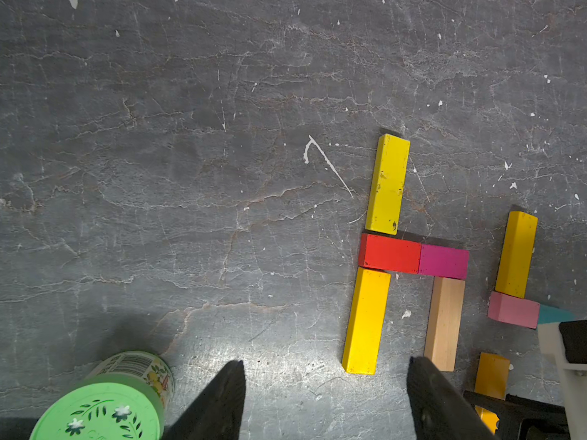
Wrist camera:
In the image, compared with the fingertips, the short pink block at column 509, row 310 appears higher.
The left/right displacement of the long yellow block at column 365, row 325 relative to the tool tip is 0.04 m right.
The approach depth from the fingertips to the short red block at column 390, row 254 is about 0.16 m.
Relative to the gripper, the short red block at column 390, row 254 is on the right.
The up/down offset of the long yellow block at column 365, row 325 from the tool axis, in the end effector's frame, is 0.11 m down.
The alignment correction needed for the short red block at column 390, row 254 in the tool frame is 0.06 m right and 0.06 m down.
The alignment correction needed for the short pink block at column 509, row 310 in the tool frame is 0.20 m right and 0.14 m down.
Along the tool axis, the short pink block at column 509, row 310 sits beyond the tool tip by 0.17 m.
